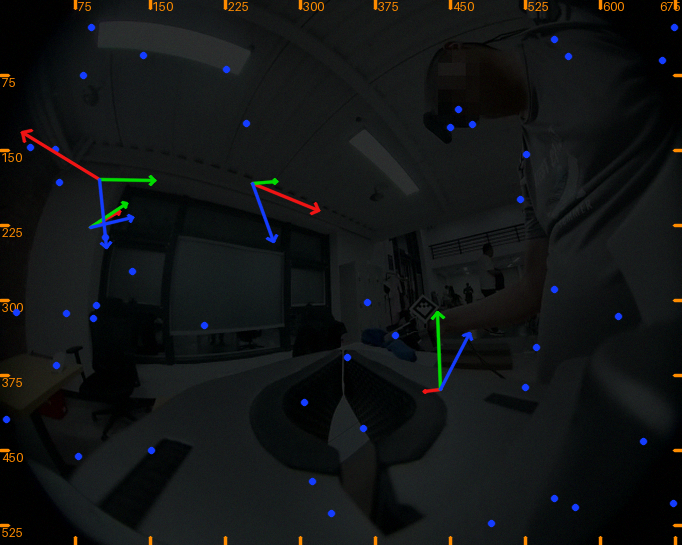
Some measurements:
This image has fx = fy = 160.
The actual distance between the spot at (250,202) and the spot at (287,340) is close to 2.25 m.
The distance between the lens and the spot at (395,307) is 3.90 m.
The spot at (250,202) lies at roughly 2.12 m from the camera.
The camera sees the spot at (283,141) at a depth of 1.48 m.
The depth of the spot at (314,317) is 1.18 m.
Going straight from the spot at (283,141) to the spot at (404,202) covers 2.31 m.
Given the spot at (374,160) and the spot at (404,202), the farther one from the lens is the spot at (404,202).
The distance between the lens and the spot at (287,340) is 2.49 m.
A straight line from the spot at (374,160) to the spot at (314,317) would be 1.60 m long.
